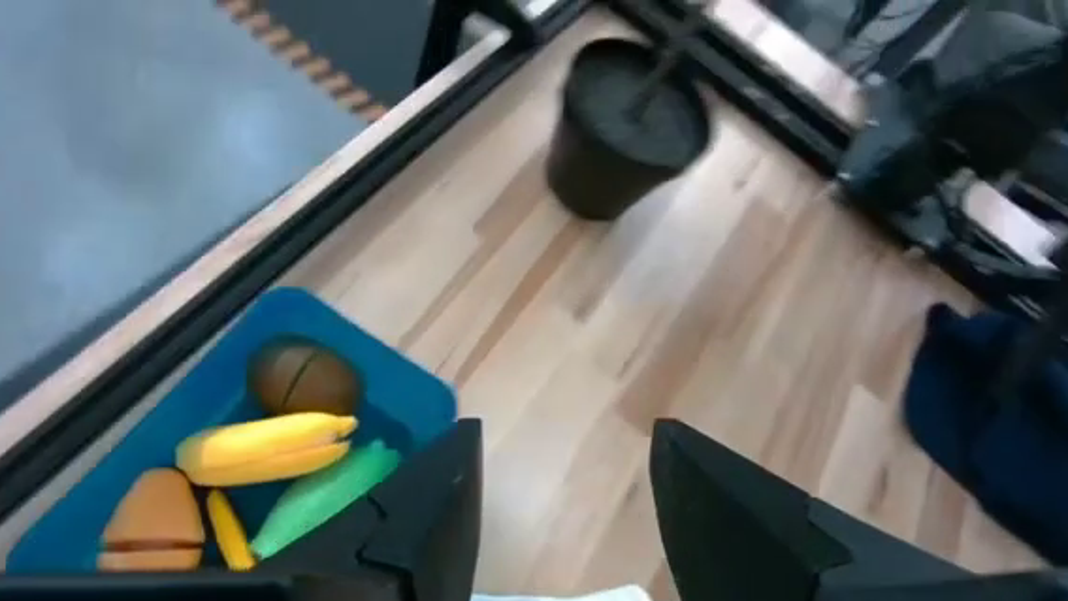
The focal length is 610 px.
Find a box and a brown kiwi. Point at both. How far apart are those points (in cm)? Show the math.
Box: at (394, 385), depth ~ 36.3 cm
Brown kiwi: at (304, 379), depth ~ 34.0 cm
Difference across the image ~ 4.6 cm
Depth difference = 36.3 - 34.0 = 2.3 cm
Distance = sqrt(difference across the image**2 + depth difference**2) = sqrt(4.6**2 + 2.3**2) = 5.1 cm
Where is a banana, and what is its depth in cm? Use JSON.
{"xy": [270, 449], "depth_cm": 31.5}
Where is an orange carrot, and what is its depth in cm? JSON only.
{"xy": [149, 519], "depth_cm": 29.7}
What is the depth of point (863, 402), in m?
0.530
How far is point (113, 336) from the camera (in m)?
0.356
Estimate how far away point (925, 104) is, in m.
0.595
